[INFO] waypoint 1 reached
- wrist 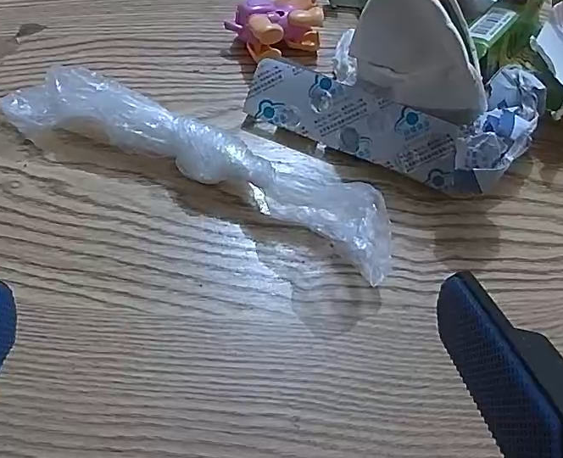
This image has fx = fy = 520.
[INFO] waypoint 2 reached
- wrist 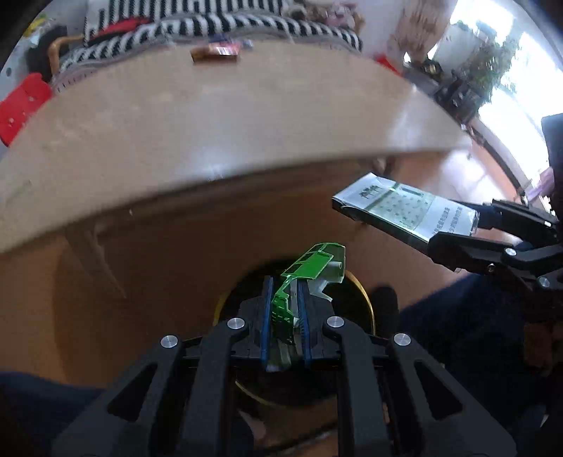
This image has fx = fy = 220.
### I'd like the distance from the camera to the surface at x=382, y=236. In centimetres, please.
70.6

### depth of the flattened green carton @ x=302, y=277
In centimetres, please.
11.6

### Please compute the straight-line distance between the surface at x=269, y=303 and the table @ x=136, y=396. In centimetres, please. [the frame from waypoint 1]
6.3

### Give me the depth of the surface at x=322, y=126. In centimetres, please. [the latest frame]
21.6

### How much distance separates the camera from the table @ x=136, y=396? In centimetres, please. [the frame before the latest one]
17.8

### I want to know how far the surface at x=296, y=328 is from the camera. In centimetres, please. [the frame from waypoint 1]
20.0

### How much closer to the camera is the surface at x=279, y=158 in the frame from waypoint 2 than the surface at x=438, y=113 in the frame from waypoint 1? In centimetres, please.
4.6

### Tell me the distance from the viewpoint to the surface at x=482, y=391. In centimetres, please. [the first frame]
9.6

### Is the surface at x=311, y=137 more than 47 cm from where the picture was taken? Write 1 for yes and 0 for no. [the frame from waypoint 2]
0

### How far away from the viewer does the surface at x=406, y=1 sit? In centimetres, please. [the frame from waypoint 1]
19.9

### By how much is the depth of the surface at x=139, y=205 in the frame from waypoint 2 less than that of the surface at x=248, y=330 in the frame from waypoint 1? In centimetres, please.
5.5

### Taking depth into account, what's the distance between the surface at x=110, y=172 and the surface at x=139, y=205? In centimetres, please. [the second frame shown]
4.9

